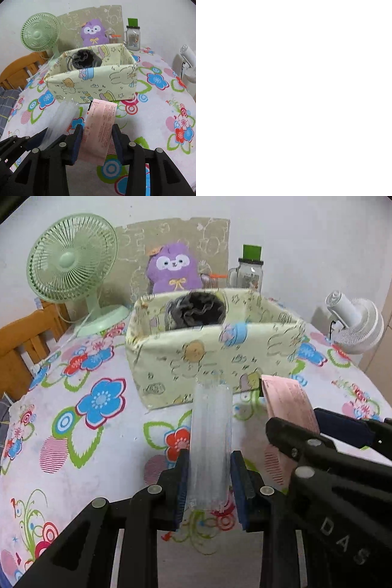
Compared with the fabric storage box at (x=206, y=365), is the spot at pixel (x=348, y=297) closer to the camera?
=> no
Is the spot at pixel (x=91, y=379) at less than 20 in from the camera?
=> yes
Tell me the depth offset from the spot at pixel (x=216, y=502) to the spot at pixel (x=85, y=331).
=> Close to 12.2 in.
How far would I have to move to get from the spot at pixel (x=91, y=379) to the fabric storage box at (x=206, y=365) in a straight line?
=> Just about 8.4 in.
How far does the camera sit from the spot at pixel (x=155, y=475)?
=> Around 6.6 in.
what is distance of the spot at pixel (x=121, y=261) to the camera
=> About 17.2 in from the camera.
